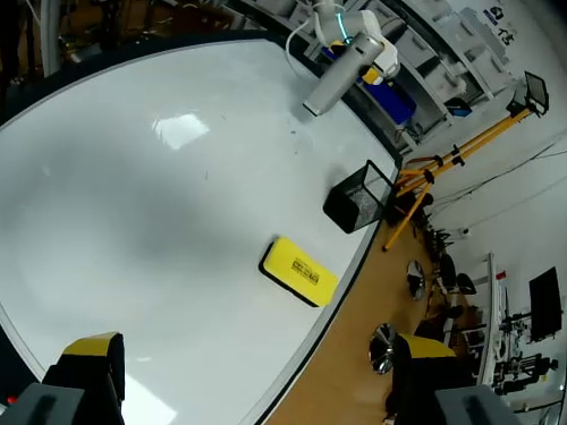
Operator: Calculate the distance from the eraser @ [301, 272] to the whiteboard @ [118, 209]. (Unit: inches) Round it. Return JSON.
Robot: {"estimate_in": 10}
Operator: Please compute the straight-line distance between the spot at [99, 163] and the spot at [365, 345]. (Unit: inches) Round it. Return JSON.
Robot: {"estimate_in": 64}
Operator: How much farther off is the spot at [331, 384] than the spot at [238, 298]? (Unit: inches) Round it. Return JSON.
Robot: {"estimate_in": 32}
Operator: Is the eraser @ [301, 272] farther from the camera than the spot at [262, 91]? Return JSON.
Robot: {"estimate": false}
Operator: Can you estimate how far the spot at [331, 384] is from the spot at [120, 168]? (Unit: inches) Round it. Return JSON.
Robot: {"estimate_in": 56}
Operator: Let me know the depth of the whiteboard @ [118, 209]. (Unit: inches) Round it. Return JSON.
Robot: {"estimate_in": 9}
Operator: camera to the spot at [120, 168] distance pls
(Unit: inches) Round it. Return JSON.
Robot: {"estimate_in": 10}
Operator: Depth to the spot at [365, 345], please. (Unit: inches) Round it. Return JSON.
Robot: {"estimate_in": 52}
